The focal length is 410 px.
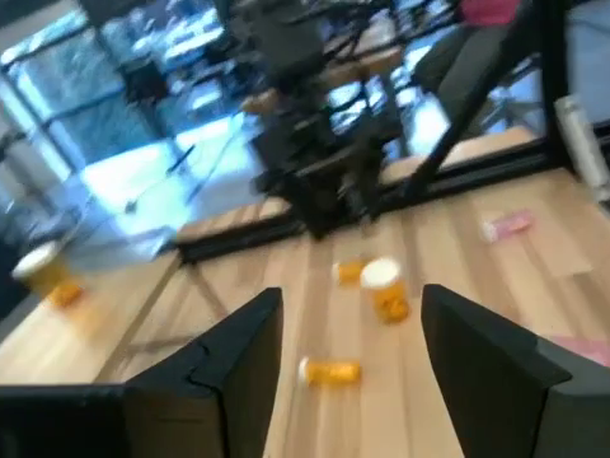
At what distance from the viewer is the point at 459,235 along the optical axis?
579 millimetres

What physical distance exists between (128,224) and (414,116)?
244.4 cm

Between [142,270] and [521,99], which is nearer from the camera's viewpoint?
[142,270]

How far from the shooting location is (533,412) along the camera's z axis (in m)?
0.060

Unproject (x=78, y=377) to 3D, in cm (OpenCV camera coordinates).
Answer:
(-20.3, 13.2, 36.7)

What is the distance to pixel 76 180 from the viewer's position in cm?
467.3

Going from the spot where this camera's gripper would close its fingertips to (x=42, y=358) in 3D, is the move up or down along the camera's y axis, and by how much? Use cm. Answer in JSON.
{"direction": "down", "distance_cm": 11.0}

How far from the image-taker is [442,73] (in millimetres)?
2005

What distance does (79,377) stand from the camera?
36.7 centimetres

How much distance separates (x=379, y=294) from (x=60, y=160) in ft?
16.257

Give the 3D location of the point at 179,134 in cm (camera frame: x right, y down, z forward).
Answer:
(-134.6, -102.0, 446.3)

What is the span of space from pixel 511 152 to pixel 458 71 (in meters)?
1.399

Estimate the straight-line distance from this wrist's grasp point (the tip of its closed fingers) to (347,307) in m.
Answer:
0.442

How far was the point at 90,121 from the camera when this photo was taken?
4517 millimetres

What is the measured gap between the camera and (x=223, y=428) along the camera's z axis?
60mm

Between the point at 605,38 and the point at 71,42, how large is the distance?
4895 millimetres

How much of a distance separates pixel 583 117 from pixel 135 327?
632 millimetres

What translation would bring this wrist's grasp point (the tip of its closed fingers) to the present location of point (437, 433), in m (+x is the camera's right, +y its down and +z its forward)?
(0.106, 0.161, 0.251)

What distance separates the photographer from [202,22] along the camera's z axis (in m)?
3.956

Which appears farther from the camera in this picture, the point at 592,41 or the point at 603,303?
the point at 592,41

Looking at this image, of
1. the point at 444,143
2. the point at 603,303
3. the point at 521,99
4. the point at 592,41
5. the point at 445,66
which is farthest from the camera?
the point at 592,41

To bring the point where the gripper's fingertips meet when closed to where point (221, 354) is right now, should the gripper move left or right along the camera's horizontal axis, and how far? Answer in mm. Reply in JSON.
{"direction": "left", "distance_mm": 26}

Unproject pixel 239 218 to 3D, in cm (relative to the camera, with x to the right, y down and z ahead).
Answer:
(-13.8, -2.3, 87.6)

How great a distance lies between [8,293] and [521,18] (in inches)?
142.22

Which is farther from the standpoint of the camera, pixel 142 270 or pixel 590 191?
pixel 590 191

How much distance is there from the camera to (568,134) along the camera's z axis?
57.0 centimetres

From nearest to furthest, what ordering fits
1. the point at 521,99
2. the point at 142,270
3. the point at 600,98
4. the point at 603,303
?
the point at 603,303, the point at 142,270, the point at 521,99, the point at 600,98
